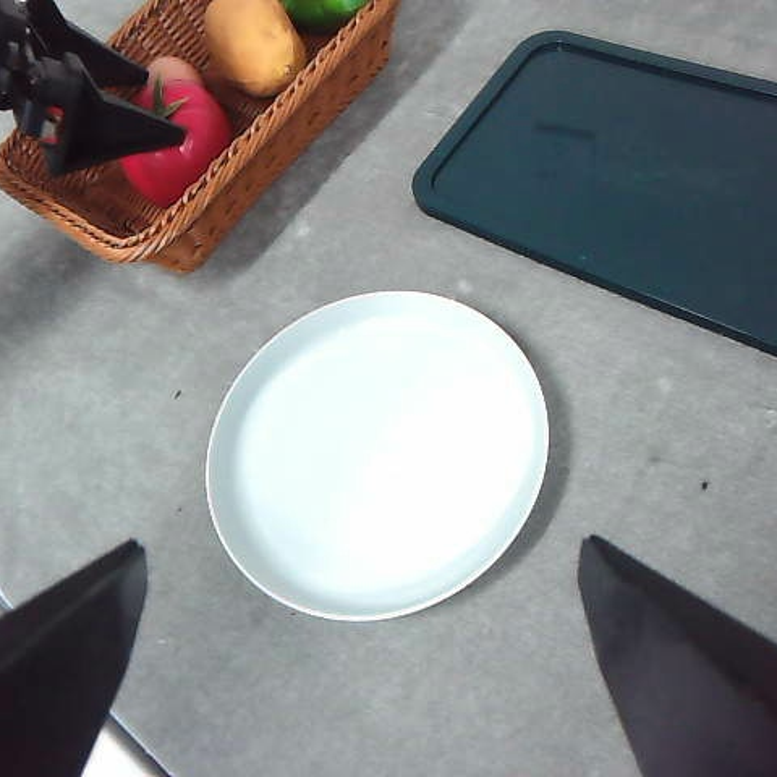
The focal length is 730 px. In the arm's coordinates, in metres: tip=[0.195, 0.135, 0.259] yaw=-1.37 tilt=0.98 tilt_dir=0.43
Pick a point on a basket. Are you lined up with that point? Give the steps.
Basket: at (220, 183)
Spot straight below the gripper: (536, 743)
Gap right in the image ≈ -0.143 m
Gap up in the image ≈ 0.304 m
Image right, in the arm's axes = (cos(yaw), sin(yaw)) = (cos(-1.37), sin(-1.37)) = (0.199, -0.980)
Image up, in the arm's axes = (-sin(yaw), cos(yaw)) = (0.980, 0.199)
Move = gap right · image right + gap up · image up = -0.143 · (0.199, -0.980) + 0.304 · (0.980, 0.199) = (0.269, 0.201) m
Target = tip + move = (0.195, 0.135) + (0.269, 0.201) = (0.464, 0.336) m
Distance to move = √(0.269² + 0.201²) = 0.336 m
Lined up (within 0.02 m)? 0.336 ≥ 0.02, so no
